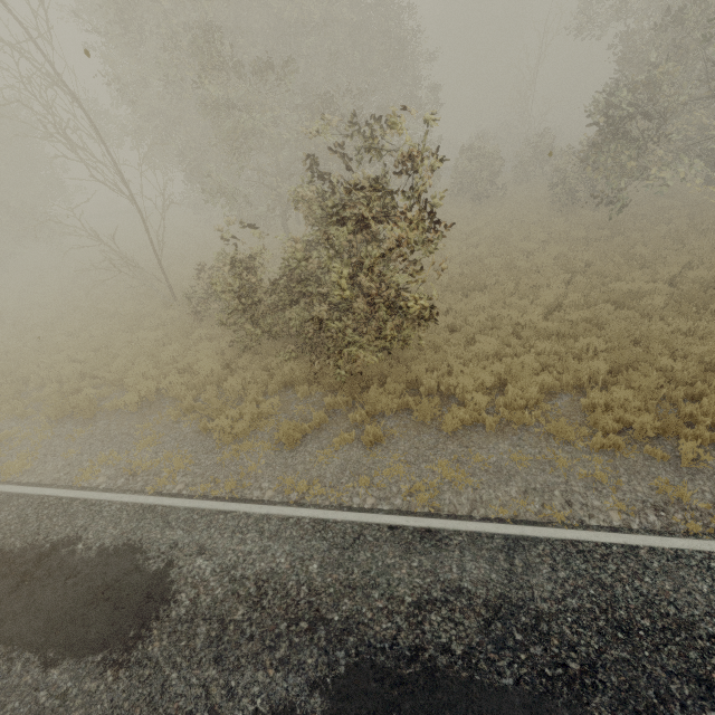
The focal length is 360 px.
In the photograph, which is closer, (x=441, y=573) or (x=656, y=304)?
(x=441, y=573)

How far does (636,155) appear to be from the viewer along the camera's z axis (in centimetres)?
1212

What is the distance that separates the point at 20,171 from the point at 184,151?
42.5 feet

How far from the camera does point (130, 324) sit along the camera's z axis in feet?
46.4

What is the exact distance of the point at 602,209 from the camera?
59.1ft

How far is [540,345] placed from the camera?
961 cm

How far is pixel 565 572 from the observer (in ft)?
16.4

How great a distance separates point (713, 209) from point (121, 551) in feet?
81.8

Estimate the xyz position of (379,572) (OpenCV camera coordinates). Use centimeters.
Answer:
(32, 320, 532)

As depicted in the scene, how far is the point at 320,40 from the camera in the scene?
17984mm

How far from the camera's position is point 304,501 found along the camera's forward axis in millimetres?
6703

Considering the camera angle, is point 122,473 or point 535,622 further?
point 122,473

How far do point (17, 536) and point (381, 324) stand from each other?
7.88m

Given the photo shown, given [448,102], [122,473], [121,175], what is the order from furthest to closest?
[448,102] > [121,175] > [122,473]

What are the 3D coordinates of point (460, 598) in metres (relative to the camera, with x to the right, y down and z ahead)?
(1.42, 3.30, 4.90)

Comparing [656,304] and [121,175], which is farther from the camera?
[121,175]

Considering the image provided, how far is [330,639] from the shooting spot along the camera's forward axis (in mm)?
4680

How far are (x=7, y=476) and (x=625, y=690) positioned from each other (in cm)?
1181

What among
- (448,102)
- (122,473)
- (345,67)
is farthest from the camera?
(448,102)
